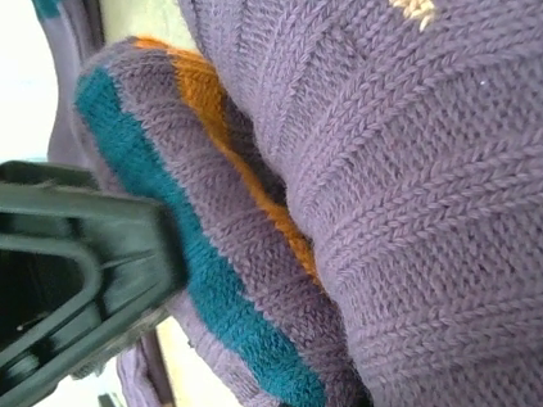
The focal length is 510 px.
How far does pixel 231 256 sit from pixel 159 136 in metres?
0.03

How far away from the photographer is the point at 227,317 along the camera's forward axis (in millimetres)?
89

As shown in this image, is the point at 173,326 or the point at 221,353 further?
the point at 173,326

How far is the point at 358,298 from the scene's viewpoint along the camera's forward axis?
0.07 m

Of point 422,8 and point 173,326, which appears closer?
point 422,8

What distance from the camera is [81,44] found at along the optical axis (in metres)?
0.27

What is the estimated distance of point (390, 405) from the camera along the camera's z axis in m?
0.07

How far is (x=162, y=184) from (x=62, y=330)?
33 millimetres

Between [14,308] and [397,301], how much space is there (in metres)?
0.11

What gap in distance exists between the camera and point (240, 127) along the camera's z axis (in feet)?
0.34

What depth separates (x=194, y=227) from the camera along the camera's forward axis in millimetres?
93

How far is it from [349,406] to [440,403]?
2.0cm

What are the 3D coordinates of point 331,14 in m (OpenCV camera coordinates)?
(0.008, -0.024, 0.066)

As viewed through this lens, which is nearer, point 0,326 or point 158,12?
point 0,326

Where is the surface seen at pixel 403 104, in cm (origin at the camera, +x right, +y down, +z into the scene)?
(1.6, -1.2, 6.0)

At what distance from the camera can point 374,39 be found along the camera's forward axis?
62 millimetres

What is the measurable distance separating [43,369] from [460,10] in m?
0.09

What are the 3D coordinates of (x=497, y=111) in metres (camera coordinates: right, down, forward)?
(0.025, -0.010, 0.053)

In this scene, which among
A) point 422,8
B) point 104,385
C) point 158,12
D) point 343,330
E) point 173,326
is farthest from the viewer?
point 104,385

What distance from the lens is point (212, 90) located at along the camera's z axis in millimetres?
104

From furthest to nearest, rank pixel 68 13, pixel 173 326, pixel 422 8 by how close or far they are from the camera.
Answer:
pixel 68 13
pixel 173 326
pixel 422 8

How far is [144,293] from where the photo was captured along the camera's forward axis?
9.2 cm

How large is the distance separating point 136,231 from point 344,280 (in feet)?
0.13
